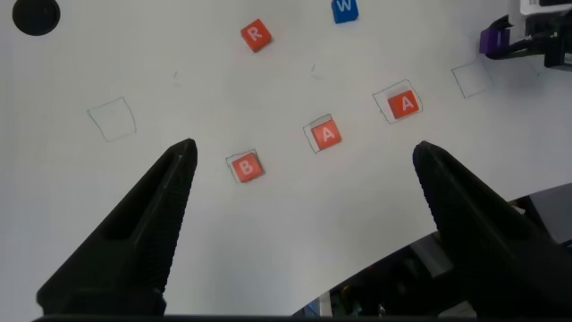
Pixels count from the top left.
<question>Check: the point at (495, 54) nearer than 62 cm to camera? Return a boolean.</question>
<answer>True</answer>
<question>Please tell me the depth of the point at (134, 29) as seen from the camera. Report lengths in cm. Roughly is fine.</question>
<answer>38</answer>
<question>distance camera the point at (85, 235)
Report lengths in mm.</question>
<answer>366</answer>
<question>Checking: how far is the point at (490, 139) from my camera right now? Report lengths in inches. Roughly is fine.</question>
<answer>16</answer>
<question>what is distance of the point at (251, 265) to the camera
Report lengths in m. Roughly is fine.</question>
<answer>0.38</answer>
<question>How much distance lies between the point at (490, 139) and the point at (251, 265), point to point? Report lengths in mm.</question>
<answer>375</answer>
